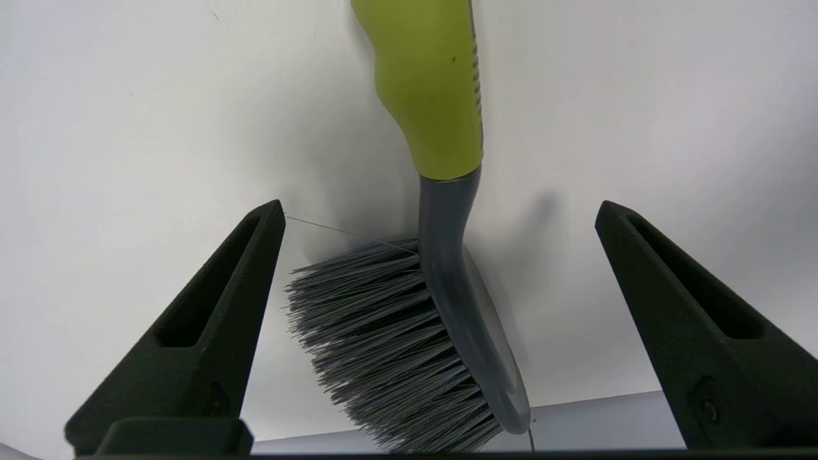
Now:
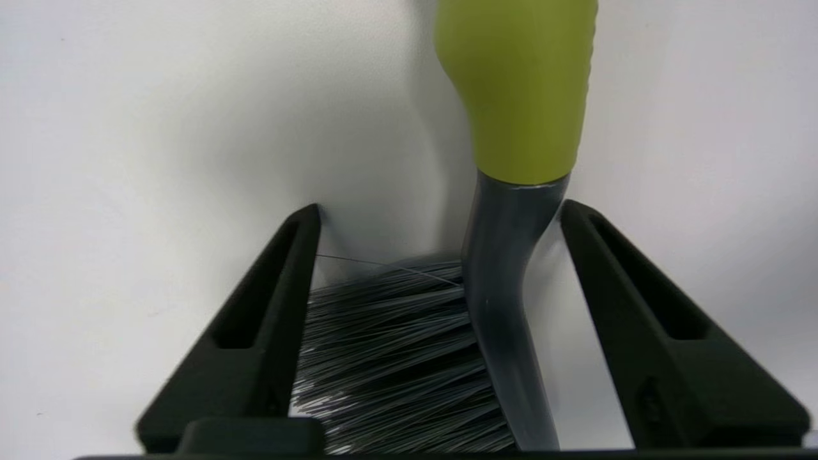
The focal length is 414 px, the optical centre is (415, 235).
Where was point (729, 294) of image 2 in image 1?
hidden
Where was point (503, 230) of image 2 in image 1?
[433, 205]
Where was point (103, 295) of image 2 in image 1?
[161, 266]
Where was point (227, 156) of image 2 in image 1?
[245, 159]
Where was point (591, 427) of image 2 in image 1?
[560, 374]
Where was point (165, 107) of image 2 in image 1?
[200, 127]
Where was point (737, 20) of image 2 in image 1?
[597, 47]
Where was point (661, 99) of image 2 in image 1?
[555, 103]
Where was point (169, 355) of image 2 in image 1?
hidden
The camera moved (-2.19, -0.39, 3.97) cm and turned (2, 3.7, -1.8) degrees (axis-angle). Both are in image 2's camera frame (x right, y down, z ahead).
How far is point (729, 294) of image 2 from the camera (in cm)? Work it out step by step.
In image 1: hidden, so can't triangulate
Estimated depth ≈ 14.6 cm
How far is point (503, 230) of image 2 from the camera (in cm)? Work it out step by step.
In image 1: (433, 205)
Lens distortion: small
Without the rotation = (433, 205) rotated by (-2, -3.7, 1.8) degrees = (407, 220)
Shift in x = 407 − 503 = -96 px
Pixels from centre = 407 − 415 = -8 px
Depth = (focal length × move right − pixels from centre × move ahead) / shift = (414 × (-2.19) − (-8) × 3.97) / (-96) = (-906.66 − (-31.76)) / (-96) = -874.9 / (-96) = 9.1 cm
